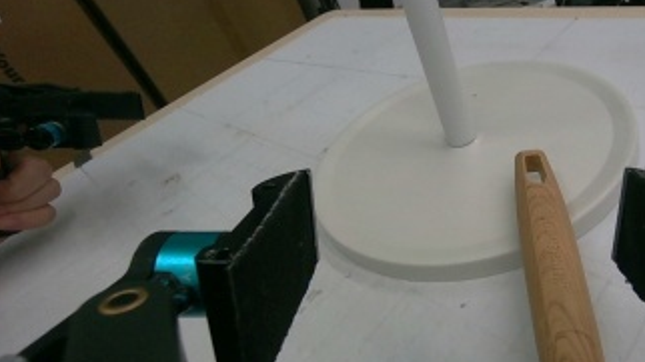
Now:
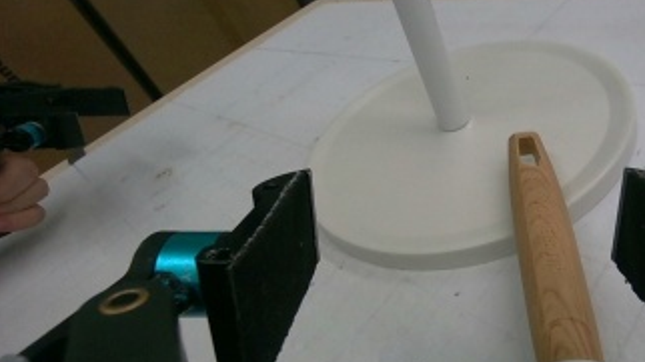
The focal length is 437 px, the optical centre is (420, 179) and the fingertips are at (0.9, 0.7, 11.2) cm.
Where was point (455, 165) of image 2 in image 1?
[462, 180]
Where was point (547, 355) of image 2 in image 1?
out of view
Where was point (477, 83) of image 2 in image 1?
[485, 100]
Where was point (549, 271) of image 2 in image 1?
[555, 284]
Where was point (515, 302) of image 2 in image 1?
[520, 314]
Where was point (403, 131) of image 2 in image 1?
[411, 145]
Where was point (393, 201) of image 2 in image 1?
[401, 213]
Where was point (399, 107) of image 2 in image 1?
[407, 121]
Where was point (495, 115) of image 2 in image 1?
[502, 132]
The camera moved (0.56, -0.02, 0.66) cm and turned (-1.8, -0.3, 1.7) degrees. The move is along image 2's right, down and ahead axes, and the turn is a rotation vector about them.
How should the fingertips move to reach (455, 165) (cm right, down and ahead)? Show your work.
Same point in image 1: (462, 180)
Lens distortion: small
Without the rotation = (462, 180) rotated by (1.8, 0.3, -1.7) degrees = (464, 165)
Disparity in x = 464 − 455 = 9 px, too small to triangulate
Depth ≈ 23.8 cm
Right of the camera = (x − centre x) × depth ÷ focal length = (455 − 420) × 23.8 ÷ 437 = 1.9 cm
Down from the camera = (y − centre y) × depth ÷ focal length = (165 − 179) × 23.8 ÷ 437 = -0.8 cm
Offset = (right, down, depth) − fingertips = (1.9, -0.8, 23.8) − (0.9, 0.7, 11.2) = (1.0, -1.5, 12.6) cm
Between the fingers? no
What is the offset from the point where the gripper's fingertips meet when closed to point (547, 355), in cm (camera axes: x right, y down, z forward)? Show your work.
Same point in image 1: out of view, so can't triangulate
Depth ≈ 13.9 cm
Right of the camera = (x − centre x) × depth ÷ focal length = (547 − 420) × 13.9 ÷ 437 = 4.0 cm
Down from the camera = (y − centre y) × depth ÷ focal length = (355 − 179) × 13.9 ÷ 437 = 5.6 cm
Offset = (right, down, depth) − fingertips = (4.0, 5.6, 13.9) − (0.9, 0.7, 11.2) = (3.1, 4.9, 2.7) cm
Between the fingers? no
